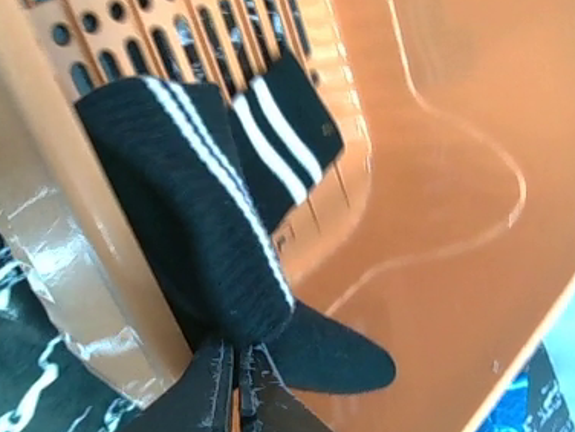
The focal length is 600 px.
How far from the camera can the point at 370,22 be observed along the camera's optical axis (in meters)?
0.370

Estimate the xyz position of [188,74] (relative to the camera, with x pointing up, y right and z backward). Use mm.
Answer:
(69, -49, -296)

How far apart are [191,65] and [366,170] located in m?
0.151

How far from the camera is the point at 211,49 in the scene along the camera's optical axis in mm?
312

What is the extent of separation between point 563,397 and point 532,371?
0.118 meters

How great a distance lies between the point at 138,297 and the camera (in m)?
0.140

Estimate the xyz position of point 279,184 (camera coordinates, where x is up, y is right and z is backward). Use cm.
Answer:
(1.7, -0.5, -34.5)

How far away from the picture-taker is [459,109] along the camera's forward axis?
1.184ft

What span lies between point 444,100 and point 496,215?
0.243ft

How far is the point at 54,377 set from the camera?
0.924 ft

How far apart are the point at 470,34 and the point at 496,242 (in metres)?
0.113

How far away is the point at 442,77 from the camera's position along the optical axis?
35.9cm

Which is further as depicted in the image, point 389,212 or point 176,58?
point 389,212

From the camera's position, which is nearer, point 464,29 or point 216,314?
point 216,314

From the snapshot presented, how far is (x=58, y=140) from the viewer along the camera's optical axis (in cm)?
12.4

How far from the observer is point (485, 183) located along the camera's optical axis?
0.360 meters

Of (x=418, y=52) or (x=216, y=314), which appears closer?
(x=216, y=314)

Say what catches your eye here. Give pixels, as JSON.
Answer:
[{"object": "sock", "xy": [205, 210]}]
